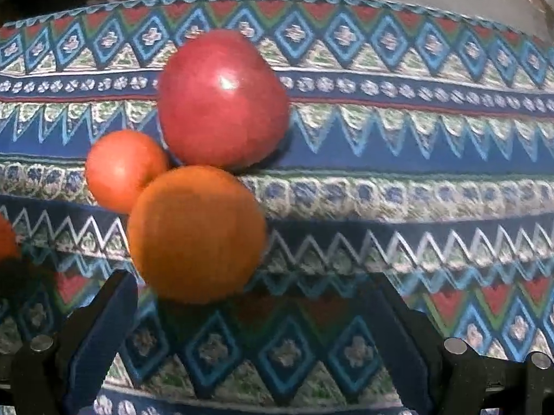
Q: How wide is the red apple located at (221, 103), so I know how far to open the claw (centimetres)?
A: Maybe 6.1 cm.
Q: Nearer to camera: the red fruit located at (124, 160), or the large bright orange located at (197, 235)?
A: Should be the large bright orange.
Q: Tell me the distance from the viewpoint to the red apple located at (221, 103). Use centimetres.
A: Its depth is about 13.9 cm.
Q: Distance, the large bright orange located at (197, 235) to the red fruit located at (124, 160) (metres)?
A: Roughly 0.058 m in a straight line.
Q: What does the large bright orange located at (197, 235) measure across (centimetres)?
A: Something like 6.0 cm.
